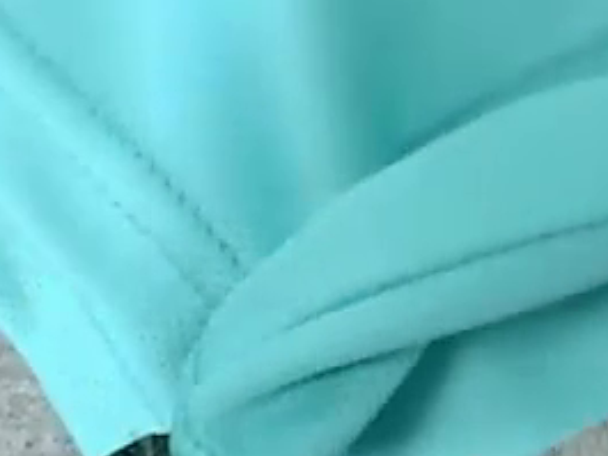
Q1. What distance separates point column 446, row 315 from point column 260, row 294? Report lengths in cm.
A1. 2.2 cm

Q2. Along the viewing direction, how far away is point column 33, row 72? Report lengths in cm.
A2. 13.0 cm

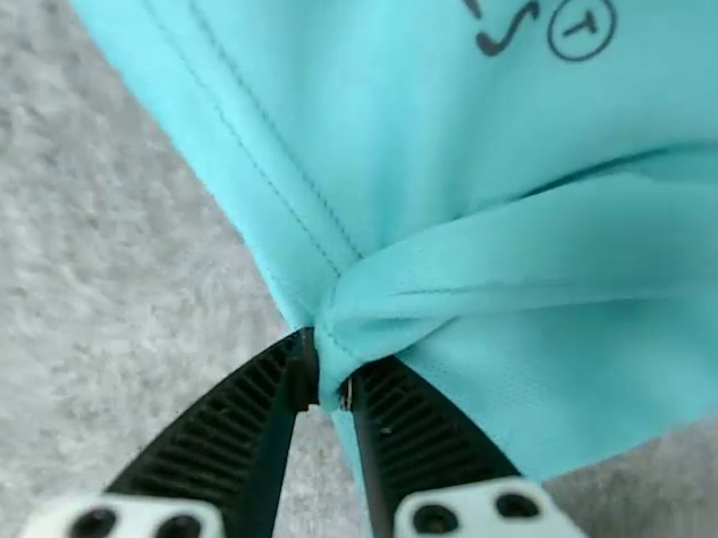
Q3. What distance separates point column 76, row 284 from point column 459, row 421? Report lengths in cm.
A3. 9.8 cm

Q4. Along the viewing direction, how far away is point column 560, row 45? Report lengths in cm.
A4. 10.6 cm

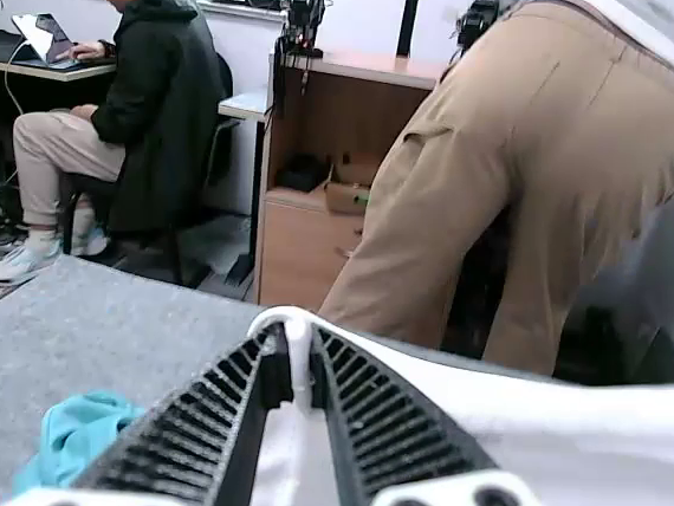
Q5. What distance separates point column 182, row 45 from point column 660, row 325? Report lengths in cm.
A5. 147.4 cm

Q6. Along the viewing direction, how far away is point column 0, row 183? Report lengths in cm.
A6. 175.8 cm

